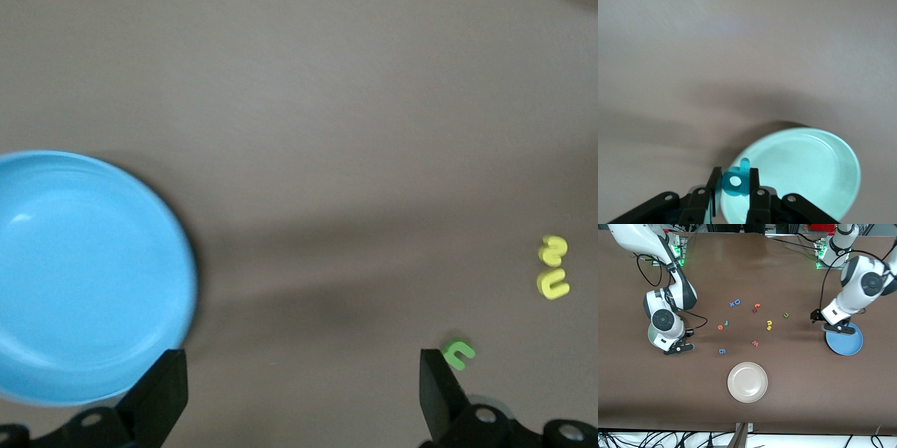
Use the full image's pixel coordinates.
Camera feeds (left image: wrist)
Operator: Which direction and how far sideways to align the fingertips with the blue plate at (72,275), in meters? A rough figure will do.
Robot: left: 0.19
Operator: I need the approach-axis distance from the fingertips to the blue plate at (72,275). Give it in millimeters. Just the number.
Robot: 147
